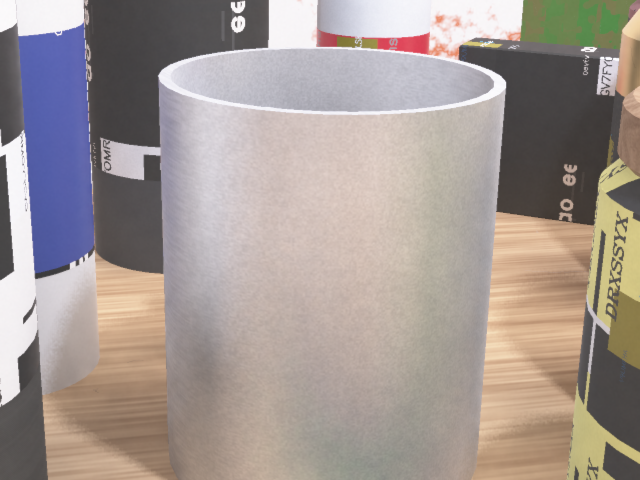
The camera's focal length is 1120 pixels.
**Question:** How far away from the viewer does the mug located at column 327, row 262 sit? Answer in a sentence.
**Answer:** The mug located at column 327, row 262 appears at a camera distance of 0.265 m.

**Question:** How far away from the viewer does the spot at pixel column 222, row 243 sit? Answer in a sentence.
**Answer:** The spot at pixel column 222, row 243 appears at a camera distance of 0.273 m.

**Question:** How far away from the viewer does the spot at pixel column 340, row 65 sit? Answer in a sentence.
**Answer:** The spot at pixel column 340, row 65 appears at a camera distance of 0.338 m.

**Question:** How far away from the viewer does the spot at pixel column 187, row 393 sit? Answer in a sentence.
**Answer:** The spot at pixel column 187, row 393 appears at a camera distance of 0.297 m.

**Question:** How far away from the viewer does the spot at pixel column 485, row 314 sit? Answer in a sentence.
**Answer:** The spot at pixel column 485, row 314 appears at a camera distance of 0.303 m.

**Question:** How far away from the viewer does the spot at pixel column 501, row 42 sit? Answer in a sentence.
**Answer:** The spot at pixel column 501, row 42 appears at a camera distance of 0.543 m.

**Question:** How much distance separates the camera from the spot at pixel column 477, row 387? Answer in a sentence.
**Answer:** In camera coordinates, the spot at pixel column 477, row 387 has a depth of 0.306 m.

